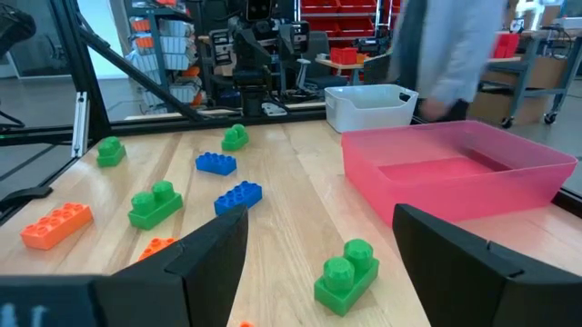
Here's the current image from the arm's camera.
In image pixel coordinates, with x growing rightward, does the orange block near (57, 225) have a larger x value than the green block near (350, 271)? no
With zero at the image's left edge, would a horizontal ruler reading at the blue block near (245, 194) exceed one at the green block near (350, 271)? no
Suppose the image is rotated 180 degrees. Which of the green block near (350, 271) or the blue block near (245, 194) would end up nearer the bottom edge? the blue block
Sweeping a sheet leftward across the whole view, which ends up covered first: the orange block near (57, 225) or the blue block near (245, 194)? the blue block
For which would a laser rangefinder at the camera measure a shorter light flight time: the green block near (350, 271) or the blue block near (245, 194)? the green block
